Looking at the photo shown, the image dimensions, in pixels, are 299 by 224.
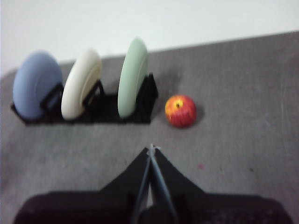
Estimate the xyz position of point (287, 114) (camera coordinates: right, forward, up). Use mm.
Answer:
(283, 448, -8)

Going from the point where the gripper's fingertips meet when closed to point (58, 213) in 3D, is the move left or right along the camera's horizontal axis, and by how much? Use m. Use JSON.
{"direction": "left", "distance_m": 0.023}

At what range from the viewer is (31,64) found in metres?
0.51

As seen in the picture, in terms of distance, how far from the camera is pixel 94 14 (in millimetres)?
769

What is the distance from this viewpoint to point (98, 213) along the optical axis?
0.05m

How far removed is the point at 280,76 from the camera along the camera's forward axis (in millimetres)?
540

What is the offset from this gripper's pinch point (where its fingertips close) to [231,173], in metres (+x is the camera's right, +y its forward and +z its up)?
(0.143, 0.250, -0.087)

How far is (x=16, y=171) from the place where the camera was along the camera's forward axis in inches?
20.28

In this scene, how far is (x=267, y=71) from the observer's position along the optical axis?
1.858ft

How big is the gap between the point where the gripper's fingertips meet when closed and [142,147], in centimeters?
34.9

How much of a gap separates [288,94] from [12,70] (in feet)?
3.72

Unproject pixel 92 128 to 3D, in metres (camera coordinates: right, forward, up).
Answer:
(-0.163, 0.567, -0.047)

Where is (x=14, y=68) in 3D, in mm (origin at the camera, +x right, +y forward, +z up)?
(-674, 1024, 206)

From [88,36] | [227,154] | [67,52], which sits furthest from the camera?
[67,52]

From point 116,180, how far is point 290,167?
1.258ft

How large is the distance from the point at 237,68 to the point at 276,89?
12.9cm

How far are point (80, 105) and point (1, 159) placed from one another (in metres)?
0.27

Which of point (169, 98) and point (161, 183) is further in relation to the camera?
point (169, 98)

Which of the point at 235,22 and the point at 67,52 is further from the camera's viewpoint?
the point at 67,52

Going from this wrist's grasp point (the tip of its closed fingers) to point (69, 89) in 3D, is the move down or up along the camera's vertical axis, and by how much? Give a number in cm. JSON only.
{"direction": "up", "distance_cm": 7.4}

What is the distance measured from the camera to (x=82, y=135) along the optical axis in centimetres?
55.4

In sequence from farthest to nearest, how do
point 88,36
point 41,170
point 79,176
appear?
1. point 88,36
2. point 41,170
3. point 79,176

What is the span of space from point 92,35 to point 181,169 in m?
0.66

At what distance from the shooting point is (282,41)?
65.4cm

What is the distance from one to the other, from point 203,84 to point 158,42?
29.9 cm

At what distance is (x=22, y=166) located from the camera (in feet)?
1.71

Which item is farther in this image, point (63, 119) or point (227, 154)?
point (63, 119)
